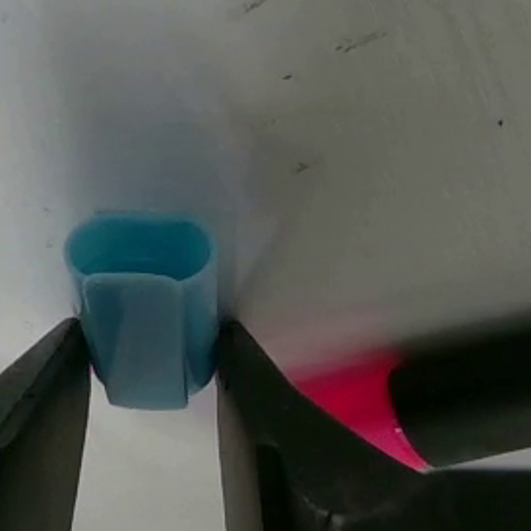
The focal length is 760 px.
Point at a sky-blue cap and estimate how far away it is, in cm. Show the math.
Position in the image: (144, 297)
Endpoints: (78, 313), (216, 308)
Apparent size = sqrt((216 - 78)^2 + (313 - 308)^2) = 138 px
Physical size ≈ 2.3 cm
Depth = focal length * physical size / apparent size = 760 * 2.3 / 138 = 12.7 cm
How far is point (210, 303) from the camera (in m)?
0.126
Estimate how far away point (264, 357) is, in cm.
11.9
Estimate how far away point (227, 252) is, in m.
0.124
